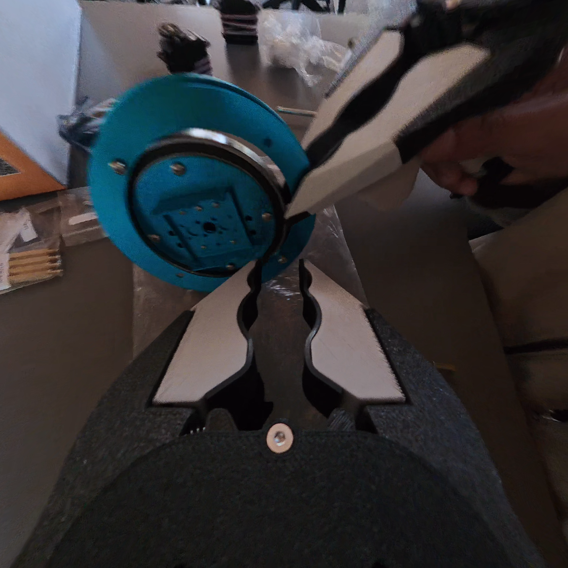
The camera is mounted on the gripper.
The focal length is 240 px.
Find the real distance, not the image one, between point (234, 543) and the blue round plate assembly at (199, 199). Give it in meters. 0.125 m.
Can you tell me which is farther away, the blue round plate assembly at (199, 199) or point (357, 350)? The blue round plate assembly at (199, 199).
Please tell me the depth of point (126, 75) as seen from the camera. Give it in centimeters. 27.7 cm.
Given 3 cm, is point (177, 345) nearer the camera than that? Nope.
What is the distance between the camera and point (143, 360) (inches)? 2.9 in.
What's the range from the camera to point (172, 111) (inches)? 4.0 in.
